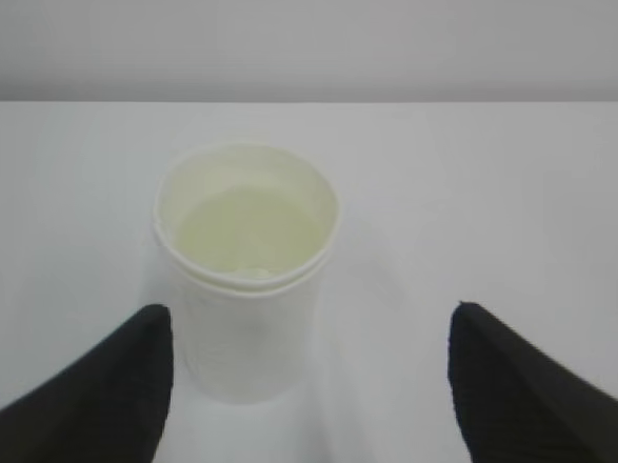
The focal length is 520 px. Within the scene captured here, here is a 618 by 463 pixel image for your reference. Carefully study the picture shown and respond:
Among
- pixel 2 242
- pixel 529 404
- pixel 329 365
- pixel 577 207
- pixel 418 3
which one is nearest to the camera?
pixel 529 404

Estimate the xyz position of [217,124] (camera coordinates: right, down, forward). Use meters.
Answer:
(-0.068, -0.079, 0.380)

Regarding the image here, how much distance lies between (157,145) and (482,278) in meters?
0.23

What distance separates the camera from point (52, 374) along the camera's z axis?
0.22 metres

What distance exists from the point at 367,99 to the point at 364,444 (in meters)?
0.33

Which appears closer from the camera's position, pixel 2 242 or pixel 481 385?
pixel 481 385

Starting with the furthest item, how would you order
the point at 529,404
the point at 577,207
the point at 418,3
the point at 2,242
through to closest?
1. the point at 418,3
2. the point at 577,207
3. the point at 2,242
4. the point at 529,404

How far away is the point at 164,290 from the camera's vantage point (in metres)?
0.26

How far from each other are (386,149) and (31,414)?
12.90 inches

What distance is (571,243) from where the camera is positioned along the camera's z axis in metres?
0.31

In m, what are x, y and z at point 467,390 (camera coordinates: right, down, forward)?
(0.032, 0.032, 0.106)

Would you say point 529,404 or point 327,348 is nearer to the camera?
point 529,404

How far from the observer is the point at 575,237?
319mm

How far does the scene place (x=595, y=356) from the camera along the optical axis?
0.828ft

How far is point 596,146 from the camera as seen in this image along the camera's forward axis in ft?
1.33

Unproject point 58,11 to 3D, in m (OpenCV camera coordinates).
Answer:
(-0.178, -0.157, 0.361)

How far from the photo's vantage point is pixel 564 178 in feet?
1.21

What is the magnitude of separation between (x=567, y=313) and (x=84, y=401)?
0.26m

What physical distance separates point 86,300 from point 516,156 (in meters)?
0.31

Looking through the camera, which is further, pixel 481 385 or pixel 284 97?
pixel 284 97

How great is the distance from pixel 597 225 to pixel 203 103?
0.29 m

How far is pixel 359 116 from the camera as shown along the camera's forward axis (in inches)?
16.16

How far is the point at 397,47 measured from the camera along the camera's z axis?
1.404ft
